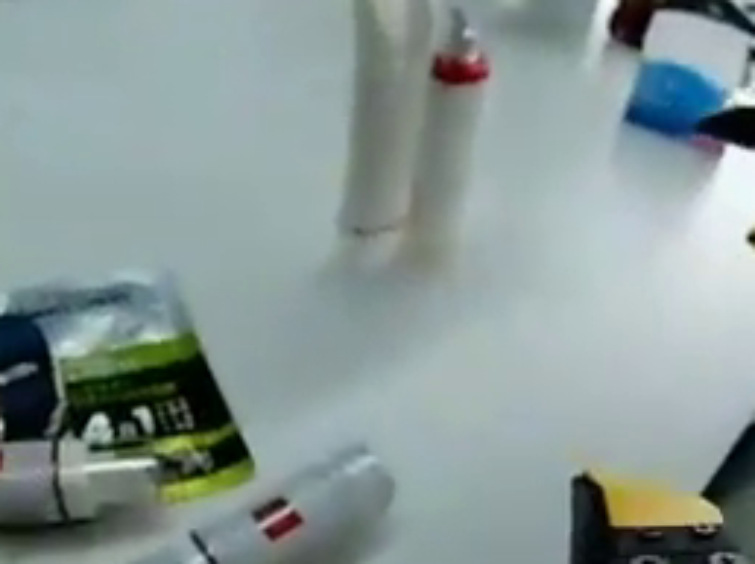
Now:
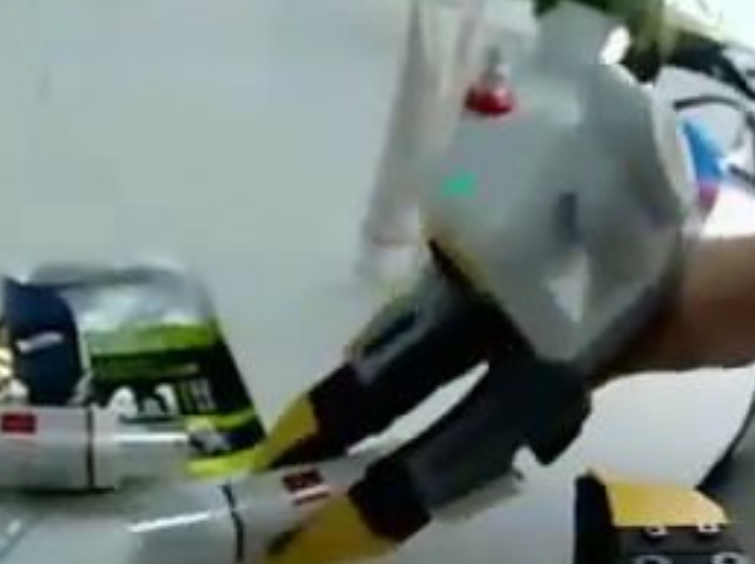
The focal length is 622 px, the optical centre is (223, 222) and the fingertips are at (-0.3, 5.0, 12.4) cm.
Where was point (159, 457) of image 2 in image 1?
[131, 484]
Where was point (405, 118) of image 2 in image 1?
[367, 97]
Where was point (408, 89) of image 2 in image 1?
[365, 66]
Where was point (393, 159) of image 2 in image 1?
[360, 142]
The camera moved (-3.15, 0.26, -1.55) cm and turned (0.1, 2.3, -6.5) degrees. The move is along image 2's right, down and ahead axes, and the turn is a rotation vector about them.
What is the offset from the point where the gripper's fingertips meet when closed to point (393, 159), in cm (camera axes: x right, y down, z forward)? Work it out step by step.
Same point in image 1: (360, 142)
Lens distortion: small
With the camera's turn undone = (360, 142) rotated by (-0.1, -2.3, 6.5) degrees = (342, 158)
Disparity in x = 342 − 393 = -51 px
Pixels from centre = 342 − 223 = 119 px
Depth = (focal length × move right − pixels from centre × move ahead) ÷ disparity = (622 × (-3.15) − 119 × (-1.55)) ÷ (-51) = (-1959.3 − (-184.45)) ÷ (-51) = -1774.85 ÷ (-51) = 34.8 cm
Right of the camera ≈ 9.9 cm
Down from the camera ≈ -3.7 cm
From the fingertips = (right, down, depth) − fingertips = (9.9, -3.7, 34.8) − (-0.3, 5.0, 12.4) = (10.2, -8.7, 22.4) cm
Would closing now pinch that exact spot? no
